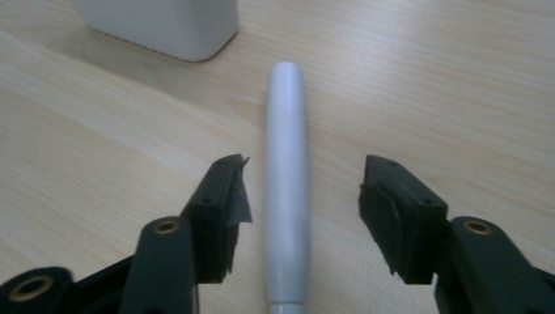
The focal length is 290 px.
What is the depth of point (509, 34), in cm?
24.3
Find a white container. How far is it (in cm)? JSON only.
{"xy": [164, 22], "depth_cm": 20.5}
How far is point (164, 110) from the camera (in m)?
0.21
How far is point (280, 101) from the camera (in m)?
0.19
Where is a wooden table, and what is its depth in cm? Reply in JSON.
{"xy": [445, 79], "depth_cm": 21.8}
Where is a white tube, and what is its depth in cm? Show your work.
Location: (286, 190)
Opposite edges: (266, 187), (308, 187)
Apparent span = 308 − 266 = 42 px
Real span ≈ 2.3 cm
Depth = focal length × real span / apparent span = 290 × 2.3 / 42 = 15.9 cm
